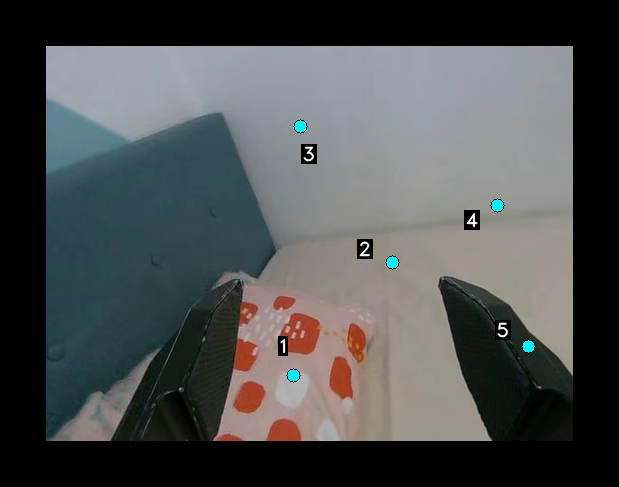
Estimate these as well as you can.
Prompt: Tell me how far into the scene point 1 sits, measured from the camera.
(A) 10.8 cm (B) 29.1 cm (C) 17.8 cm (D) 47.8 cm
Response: D

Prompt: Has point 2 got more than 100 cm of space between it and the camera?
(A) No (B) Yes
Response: A

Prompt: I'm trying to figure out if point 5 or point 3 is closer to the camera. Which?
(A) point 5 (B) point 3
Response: A

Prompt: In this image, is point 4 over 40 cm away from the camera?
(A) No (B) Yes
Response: B

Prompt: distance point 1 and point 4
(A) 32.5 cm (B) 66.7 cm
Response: B

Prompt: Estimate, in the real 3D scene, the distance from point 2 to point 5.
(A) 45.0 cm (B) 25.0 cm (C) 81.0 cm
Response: C

